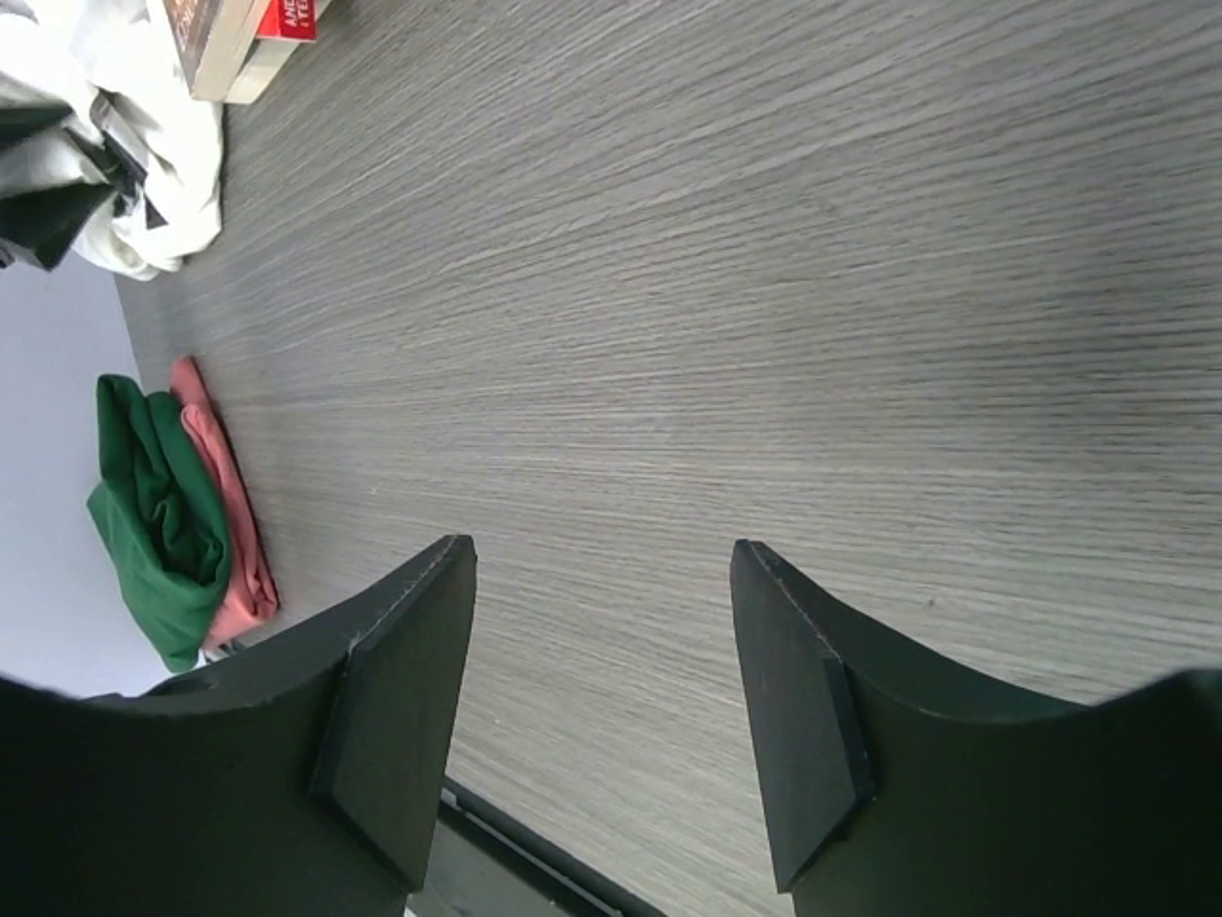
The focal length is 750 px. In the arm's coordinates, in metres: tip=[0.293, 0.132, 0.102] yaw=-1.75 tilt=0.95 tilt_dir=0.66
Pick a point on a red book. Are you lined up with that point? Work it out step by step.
Red book: pixel (277, 27)
Where the gripper would land if lowered vertically: (832, 460)
Gap right in the image ≈ -0.237 m
Gap up in the image ≈ 0.139 m
Image right, in the arm's axes = (cos(yaw), sin(yaw)) = (cos(-1.75), sin(-1.75)) = (-0.178, -0.984)
Image up, in the arm's axes = (-sin(yaw), cos(yaw)) = (0.984, -0.178)
Move = gap right × image right + gap up × image up = -0.237 × (-0.178, -0.984) + 0.139 × (0.984, -0.178) = (0.179, 0.208) m
New position = tip + move = (0.293, 0.132) + (0.179, 0.208) = (0.472, 0.340) m
Distance to move = √(0.179² + 0.208²) = 0.274 m
Lined up (within 0.02 m)? 0.274 ≥ 0.02, so no
